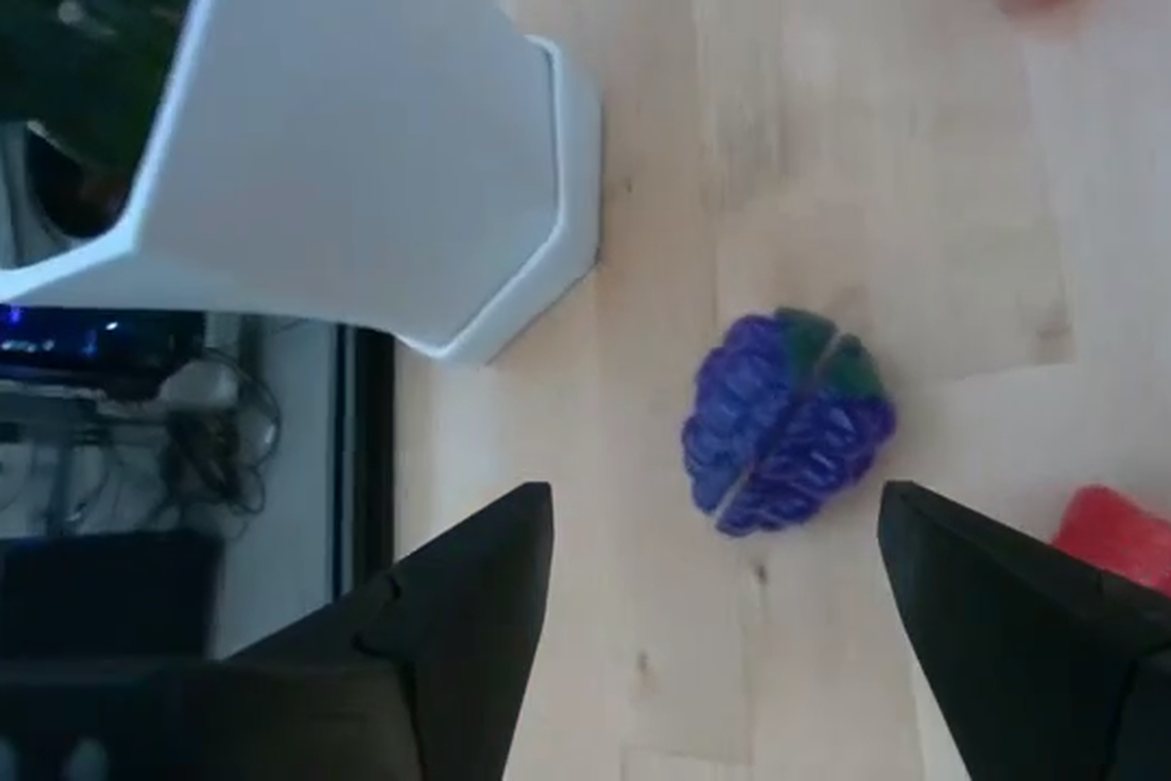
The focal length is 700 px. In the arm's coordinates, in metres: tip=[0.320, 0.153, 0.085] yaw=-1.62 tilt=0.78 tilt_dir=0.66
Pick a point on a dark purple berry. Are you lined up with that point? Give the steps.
Dark purple berry: pixel (788, 424)
Where the gripper would land if lowered vertically: (888, 532)
Gap right in the image ≈ -0.009 m
Gap up in the image ≈ 0.024 m
Image right, in the arm's axes = (cos(yaw), sin(yaw)) = (cos(-1.62), sin(-1.62)) = (-0.049, -0.999)
Image up, in the arm's axes = (-sin(yaw), cos(yaw)) = (0.999, -0.049)
Move = gap right × image right + gap up × image up = -0.009 × (-0.049, -0.999) + 0.024 × (0.999, -0.049) = (0.024, 0.008) m
Goal = tip + move = (0.320, 0.153) + (0.024, 0.008) = (0.344, 0.161) m
Distance to move = √(0.024² + 0.008²) = 0.025 m
Lined up (within 0.02 m)? 0.025 ≥ 0.02, so no
